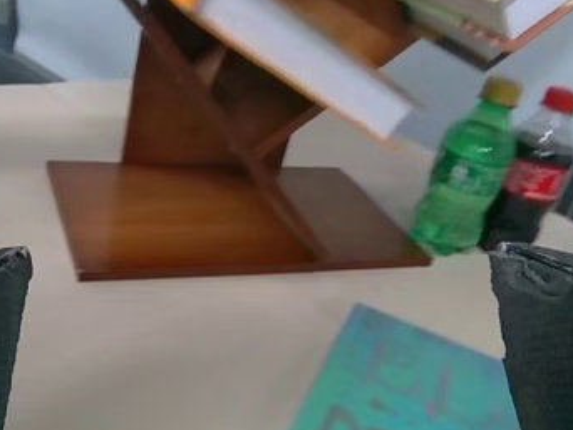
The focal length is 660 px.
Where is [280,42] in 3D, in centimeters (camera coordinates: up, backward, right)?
(8.2, -31.2, -0.3)

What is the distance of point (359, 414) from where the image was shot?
36.2 cm

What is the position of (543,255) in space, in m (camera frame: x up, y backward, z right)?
(-0.005, -0.094, 0.034)

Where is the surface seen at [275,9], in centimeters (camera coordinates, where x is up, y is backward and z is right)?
(9.5, -30.4, -0.5)

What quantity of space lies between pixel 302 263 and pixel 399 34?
18.0cm

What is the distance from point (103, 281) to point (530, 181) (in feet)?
1.191

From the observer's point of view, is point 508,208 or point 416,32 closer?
point 416,32

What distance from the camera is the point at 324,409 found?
357 mm

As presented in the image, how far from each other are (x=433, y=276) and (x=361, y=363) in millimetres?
183

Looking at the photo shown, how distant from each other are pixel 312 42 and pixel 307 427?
0.194 meters

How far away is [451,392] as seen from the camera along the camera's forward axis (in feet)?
1.302

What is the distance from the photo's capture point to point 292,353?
433 mm

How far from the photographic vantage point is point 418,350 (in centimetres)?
42.0

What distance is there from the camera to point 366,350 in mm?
409

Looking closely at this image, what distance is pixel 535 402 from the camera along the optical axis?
9.3 cm

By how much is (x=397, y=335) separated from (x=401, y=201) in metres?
0.252

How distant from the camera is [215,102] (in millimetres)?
473

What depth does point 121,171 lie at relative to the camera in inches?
21.69

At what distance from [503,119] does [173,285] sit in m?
0.304
